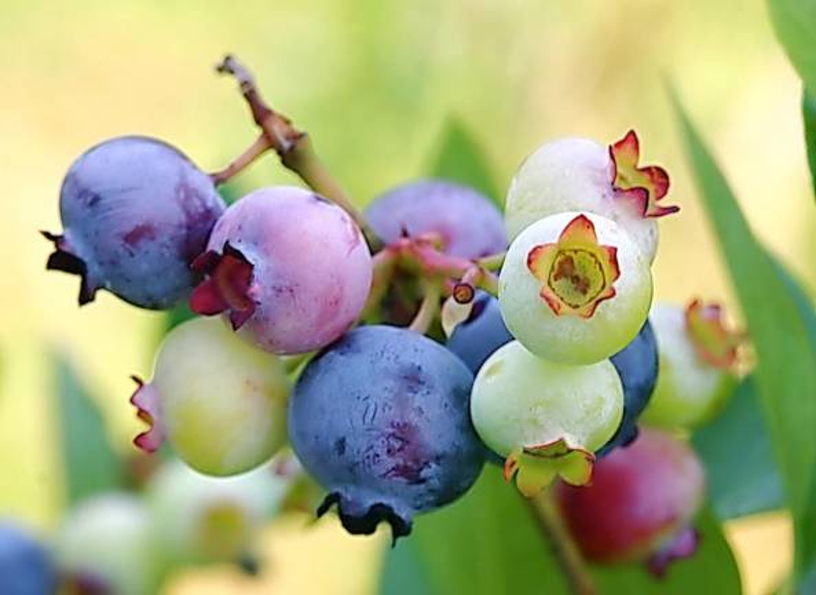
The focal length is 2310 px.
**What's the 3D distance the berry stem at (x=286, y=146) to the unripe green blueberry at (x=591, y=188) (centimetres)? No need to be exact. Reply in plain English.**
I'd say 3 centimeters.

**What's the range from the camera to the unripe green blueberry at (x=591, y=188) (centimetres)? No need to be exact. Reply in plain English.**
The unripe green blueberry at (x=591, y=188) sits about 18 centimeters away.

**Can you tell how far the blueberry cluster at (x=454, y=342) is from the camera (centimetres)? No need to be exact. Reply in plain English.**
I'd say 19 centimeters.

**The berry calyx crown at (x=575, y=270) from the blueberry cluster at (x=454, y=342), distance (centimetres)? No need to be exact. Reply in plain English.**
I get 2 centimeters.

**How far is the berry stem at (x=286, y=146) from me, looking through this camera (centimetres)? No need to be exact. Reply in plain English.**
I'd say 19 centimeters.

